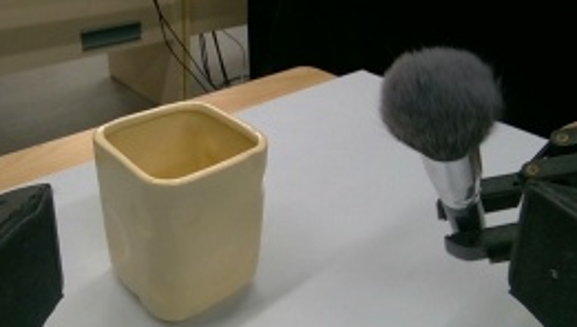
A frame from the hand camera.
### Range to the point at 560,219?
83 mm

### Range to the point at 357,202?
426 mm

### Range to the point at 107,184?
269 mm

